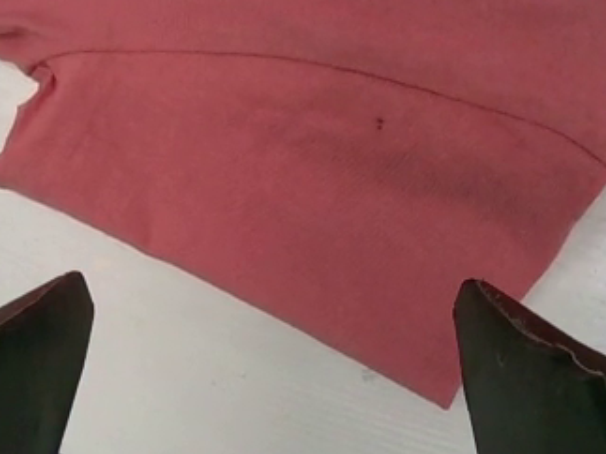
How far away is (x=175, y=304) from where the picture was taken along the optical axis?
0.294 metres

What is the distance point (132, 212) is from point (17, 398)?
0.165 m

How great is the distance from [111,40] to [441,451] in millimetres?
191

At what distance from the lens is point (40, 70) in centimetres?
27.6

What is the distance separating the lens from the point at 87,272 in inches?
12.00

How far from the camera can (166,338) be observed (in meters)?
0.301

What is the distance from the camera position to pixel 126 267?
297mm

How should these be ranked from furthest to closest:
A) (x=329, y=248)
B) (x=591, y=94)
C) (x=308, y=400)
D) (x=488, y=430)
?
1. (x=308, y=400)
2. (x=329, y=248)
3. (x=591, y=94)
4. (x=488, y=430)

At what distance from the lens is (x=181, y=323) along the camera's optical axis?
0.296 metres

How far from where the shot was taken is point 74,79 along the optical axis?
263mm

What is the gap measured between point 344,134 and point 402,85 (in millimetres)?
25

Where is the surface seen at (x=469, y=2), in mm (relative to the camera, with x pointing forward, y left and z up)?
(216, -49, 66)

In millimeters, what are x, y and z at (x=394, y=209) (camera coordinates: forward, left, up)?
(242, -30, 6)

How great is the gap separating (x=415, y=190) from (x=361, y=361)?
6.7cm

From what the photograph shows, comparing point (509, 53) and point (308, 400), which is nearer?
point (509, 53)

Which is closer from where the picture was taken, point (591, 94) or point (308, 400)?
point (591, 94)

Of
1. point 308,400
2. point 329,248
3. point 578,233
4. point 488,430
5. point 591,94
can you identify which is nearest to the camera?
point 488,430

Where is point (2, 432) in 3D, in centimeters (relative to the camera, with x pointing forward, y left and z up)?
(10.8, 4.4, -3.0)

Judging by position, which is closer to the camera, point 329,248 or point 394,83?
point 394,83

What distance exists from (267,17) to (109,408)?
18.5 centimetres

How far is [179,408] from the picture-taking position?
309 millimetres

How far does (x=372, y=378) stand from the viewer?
0.273 meters

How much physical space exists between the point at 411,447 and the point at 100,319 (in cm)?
13.7
